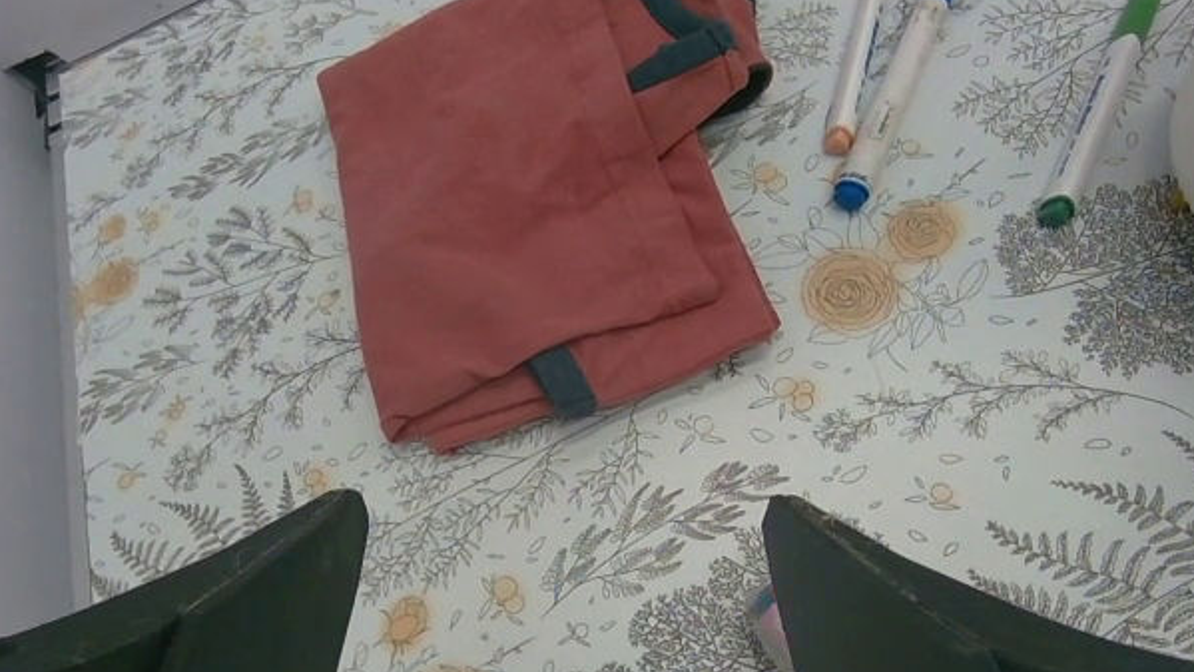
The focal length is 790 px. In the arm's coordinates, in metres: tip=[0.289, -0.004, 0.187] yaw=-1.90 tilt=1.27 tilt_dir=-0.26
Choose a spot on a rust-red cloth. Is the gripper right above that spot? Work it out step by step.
Rust-red cloth: pixel (553, 264)
Spot straight below the gripper: (667, 624)
Gap right in the image ~ -0.040 m
Gap up in the image ~ 0.150 m
Image right, in the arm's axes = (cos(yaw), sin(yaw)) = (cos(-1.90), sin(-1.90)) = (-0.323, -0.946)
Image up, in the arm's axes = (-sin(yaw), cos(yaw)) = (0.946, -0.323)
Move = gap right * image right + gap up * image up = -0.040 * (-0.323, -0.946) + 0.150 * (0.946, -0.323) = (0.155, -0.011) m
Goal = tip + move = (0.289, -0.004) + (0.155, -0.011) = (0.444, -0.015) m
Length of the move = sqrt(0.155**2 + (-0.011)**2) = 0.155 m
Lined up (within 0.02 m)? 0.155 >= 0.02, so no
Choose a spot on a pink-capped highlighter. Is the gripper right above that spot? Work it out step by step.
Pink-capped highlighter: pixel (840, 124)
Spot straight below the gripper: (667, 624)
Gap right in the image ~ 0.089 m
Gap up in the image ~ 0.212 m
Image right, in the arm's axes = (cos(yaw), sin(yaw)) = (cos(-1.90), sin(-1.90)) = (-0.323, -0.946)
Image up, in the arm's axes = (-sin(yaw), cos(yaw)) = (0.946, -0.323)
Move = gap right * image right + gap up * image up = 0.089 * (-0.323, -0.946) + 0.212 * (0.946, -0.323) = (0.172, -0.153) m
Goal = tip + move = (0.289, -0.004) + (0.172, -0.153) = (0.461, -0.157) m
Length of the move = sqrt(0.172**2 + (-0.153)**2) = 0.230 m
Lined up (within 0.02 m)? 0.230 >= 0.02, so no
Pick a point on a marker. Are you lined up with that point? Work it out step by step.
Marker: pixel (1097, 118)
Spot straight below the gripper: (667, 624)
Gap right in the image ~ 0.189 m
Gap up in the image ~ 0.193 m
Image right, in the arm's axes = (cos(yaw), sin(yaw)) = (cos(-1.90), sin(-1.90)) = (-0.323, -0.946)
Image up, in the arm's axes = (-sin(yaw), cos(yaw)) = (0.946, -0.323)
Move = gap right * image right + gap up * image up = 0.189 * (-0.323, -0.946) + 0.193 * (0.946, -0.323) = (0.122, -0.241) m
Goal = tip + move = (0.289, -0.004) + (0.122, -0.241) = (0.411, -0.245) m
Length of the move = sqrt(0.122**2 + (-0.241)**2) = 0.270 m
Lined up (within 0.02 m)? 0.270 >= 0.02, so no
